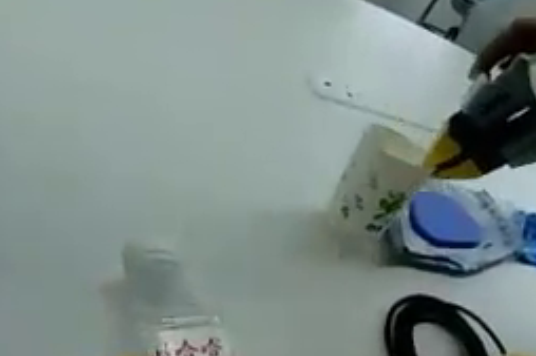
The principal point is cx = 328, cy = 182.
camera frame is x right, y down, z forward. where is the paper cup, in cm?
[4.4, 0.3, 34.5]

